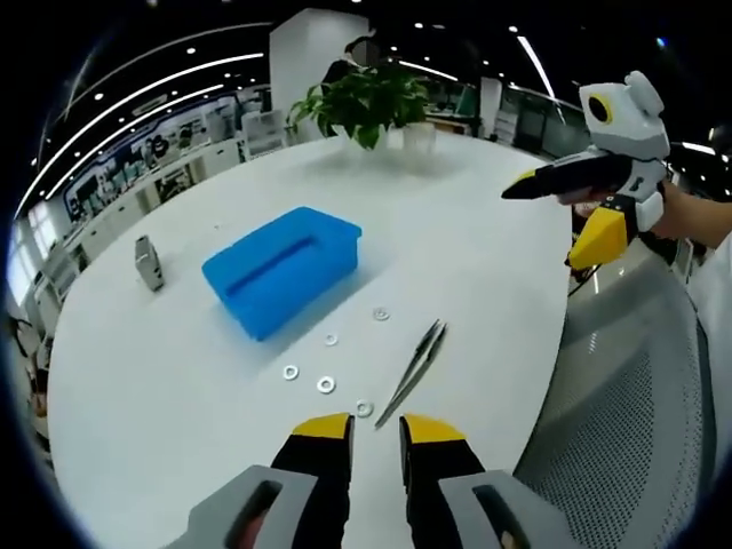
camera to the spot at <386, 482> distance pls 5.5 inches
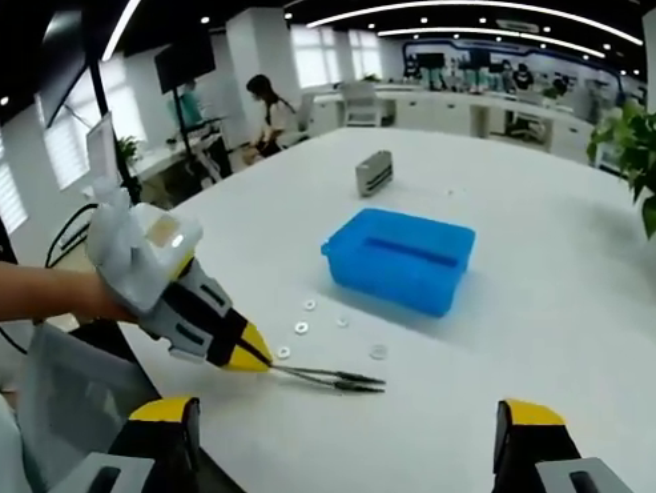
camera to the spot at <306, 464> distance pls 7.2 inches
